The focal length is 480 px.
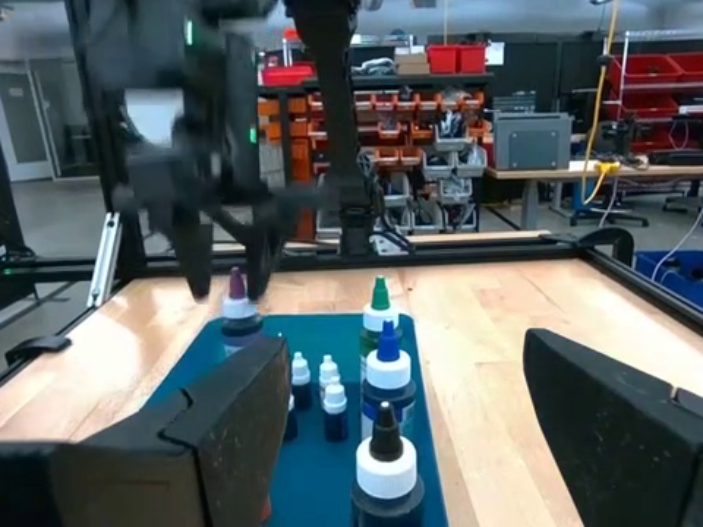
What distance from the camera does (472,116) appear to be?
88.14 inches

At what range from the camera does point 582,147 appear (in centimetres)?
262.2

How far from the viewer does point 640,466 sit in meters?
0.067

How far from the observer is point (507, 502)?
0.306m

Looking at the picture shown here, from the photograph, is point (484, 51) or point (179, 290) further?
point (484, 51)

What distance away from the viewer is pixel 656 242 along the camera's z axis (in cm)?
306.9

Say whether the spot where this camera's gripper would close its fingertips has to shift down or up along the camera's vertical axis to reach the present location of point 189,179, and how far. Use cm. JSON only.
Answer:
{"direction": "up", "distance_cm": 7.4}

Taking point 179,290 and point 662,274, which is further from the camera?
point 662,274

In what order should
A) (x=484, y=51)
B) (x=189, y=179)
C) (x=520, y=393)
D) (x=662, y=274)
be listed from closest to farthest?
(x=189, y=179) → (x=520, y=393) → (x=484, y=51) → (x=662, y=274)

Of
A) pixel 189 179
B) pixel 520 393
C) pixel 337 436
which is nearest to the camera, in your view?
pixel 189 179

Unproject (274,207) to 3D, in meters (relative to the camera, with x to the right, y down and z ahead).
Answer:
(-0.056, -0.041, 0.348)

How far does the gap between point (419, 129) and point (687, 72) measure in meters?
2.551

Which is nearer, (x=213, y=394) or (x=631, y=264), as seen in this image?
(x=213, y=394)

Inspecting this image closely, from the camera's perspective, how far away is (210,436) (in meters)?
0.061

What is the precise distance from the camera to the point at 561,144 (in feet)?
7.134

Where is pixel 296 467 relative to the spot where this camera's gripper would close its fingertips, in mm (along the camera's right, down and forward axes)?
(-53, 130, 237)

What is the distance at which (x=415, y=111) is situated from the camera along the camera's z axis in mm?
2195

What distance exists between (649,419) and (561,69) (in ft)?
13.997

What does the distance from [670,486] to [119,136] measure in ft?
2.560

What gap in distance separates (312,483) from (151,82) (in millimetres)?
282

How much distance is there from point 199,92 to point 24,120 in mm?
5066

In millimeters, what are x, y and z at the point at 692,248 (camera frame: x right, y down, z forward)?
(2208, -100, 2995)

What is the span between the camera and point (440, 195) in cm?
225.6

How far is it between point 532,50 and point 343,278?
363.9 centimetres

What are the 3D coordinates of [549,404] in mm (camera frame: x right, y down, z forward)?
(39, 28, 93)

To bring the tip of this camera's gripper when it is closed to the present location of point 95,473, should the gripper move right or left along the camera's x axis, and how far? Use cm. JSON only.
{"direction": "left", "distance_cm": 3.5}

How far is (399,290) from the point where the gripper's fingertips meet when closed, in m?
0.575
